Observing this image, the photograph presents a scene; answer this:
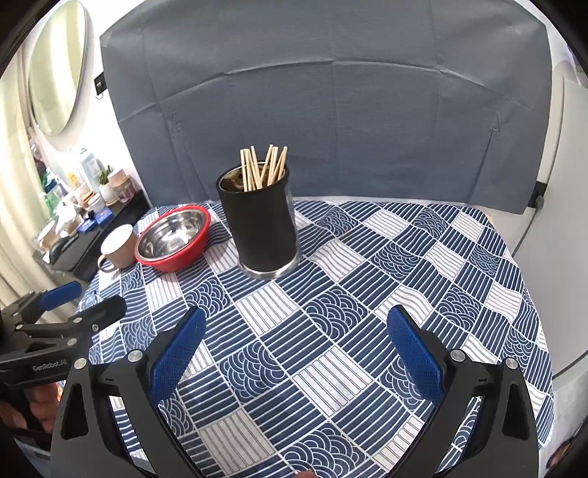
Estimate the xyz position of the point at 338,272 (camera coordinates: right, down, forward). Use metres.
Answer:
(0.075, 0.044, 0.366)

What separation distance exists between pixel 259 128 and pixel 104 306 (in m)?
0.424

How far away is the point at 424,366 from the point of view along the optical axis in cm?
7.0

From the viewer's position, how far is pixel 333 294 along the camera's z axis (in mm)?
337

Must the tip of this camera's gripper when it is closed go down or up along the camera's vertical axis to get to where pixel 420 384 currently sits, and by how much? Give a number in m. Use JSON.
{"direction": "down", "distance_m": 0.021}

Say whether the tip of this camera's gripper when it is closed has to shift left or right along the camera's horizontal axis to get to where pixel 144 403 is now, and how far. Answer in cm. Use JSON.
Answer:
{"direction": "left", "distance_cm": 4.6}

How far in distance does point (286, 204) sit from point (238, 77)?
290 mm

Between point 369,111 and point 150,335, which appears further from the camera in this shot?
point 369,111

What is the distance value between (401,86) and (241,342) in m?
0.510

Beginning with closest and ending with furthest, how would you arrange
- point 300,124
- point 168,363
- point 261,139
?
point 168,363, point 300,124, point 261,139

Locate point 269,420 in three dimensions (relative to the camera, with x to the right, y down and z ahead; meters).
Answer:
(-0.028, 0.208, 0.210)

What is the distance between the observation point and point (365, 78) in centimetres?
31.3

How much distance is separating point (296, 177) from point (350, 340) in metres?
0.359

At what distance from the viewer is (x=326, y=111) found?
37.6 cm

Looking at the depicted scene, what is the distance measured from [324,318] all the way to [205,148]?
17.46 inches

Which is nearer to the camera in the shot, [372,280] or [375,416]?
[375,416]

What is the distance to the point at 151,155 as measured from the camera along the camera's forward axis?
0.495 m

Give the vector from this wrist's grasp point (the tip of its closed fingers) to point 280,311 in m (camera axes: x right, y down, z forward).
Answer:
(-0.018, 0.061, 0.195)

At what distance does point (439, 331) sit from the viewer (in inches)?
10.18

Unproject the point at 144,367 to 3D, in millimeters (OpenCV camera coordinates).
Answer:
(-55, 45, 61)

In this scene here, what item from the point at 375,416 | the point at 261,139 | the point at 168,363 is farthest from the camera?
the point at 261,139

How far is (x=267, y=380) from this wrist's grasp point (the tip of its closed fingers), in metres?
0.182

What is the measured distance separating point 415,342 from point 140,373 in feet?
0.360

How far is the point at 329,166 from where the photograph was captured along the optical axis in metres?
0.461

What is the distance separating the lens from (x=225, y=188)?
32.2 centimetres

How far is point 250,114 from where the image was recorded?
1.309 ft

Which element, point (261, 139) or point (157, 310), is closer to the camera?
point (157, 310)
